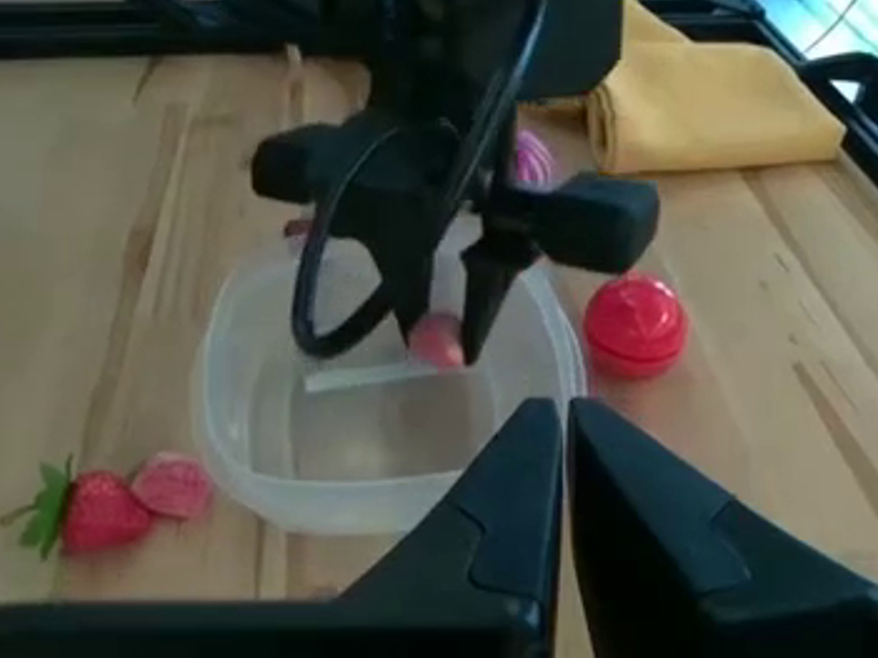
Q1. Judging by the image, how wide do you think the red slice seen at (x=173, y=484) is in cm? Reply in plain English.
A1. Close to 3.5 centimeters.

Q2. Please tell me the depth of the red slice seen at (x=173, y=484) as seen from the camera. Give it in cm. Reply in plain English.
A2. About 35.4 centimeters from the camera.

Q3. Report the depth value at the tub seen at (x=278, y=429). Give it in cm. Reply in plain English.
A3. Looks like 39.5 centimeters.

